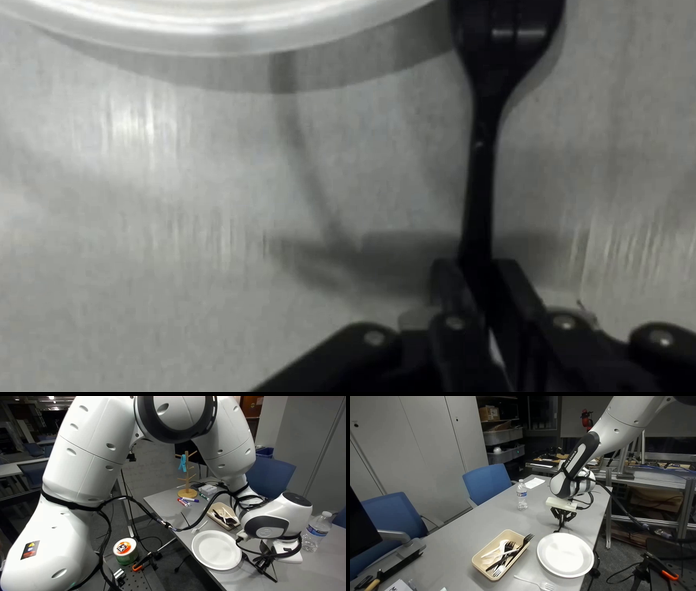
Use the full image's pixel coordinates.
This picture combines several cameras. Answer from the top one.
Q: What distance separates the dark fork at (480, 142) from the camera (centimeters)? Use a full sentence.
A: The dark fork at (480, 142) has a depth from the camera of 15.8 centimeters.
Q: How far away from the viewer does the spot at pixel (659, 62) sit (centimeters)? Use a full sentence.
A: The camera is separated from the spot at pixel (659, 62) by 15.7 centimeters.
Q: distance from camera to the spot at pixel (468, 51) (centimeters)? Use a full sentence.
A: The spot at pixel (468, 51) is at a depth of 14.9 centimeters.
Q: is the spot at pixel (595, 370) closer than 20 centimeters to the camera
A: yes
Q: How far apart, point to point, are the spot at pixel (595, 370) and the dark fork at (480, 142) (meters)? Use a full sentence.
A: The spot at pixel (595, 370) and the dark fork at (480, 142) are 0.074 meters apart.
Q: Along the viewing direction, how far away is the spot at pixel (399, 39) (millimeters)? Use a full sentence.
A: The camera is separated from the spot at pixel (399, 39) by 156 millimeters.
